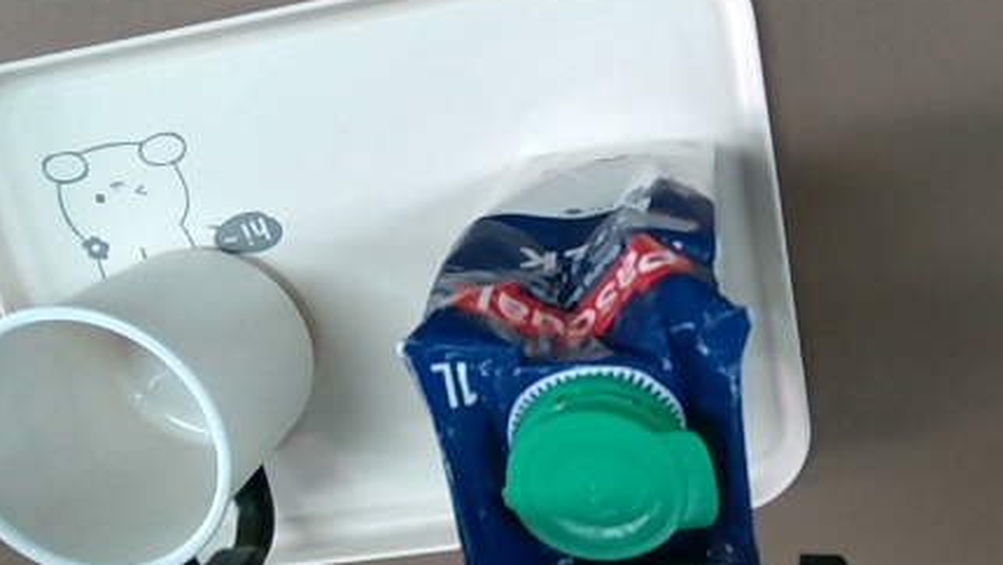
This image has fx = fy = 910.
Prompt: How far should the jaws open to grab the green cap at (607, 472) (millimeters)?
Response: 33

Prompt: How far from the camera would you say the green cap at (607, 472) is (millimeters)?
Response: 148

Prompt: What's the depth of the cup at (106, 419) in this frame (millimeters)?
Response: 346

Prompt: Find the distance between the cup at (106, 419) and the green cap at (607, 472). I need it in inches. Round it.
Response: 11

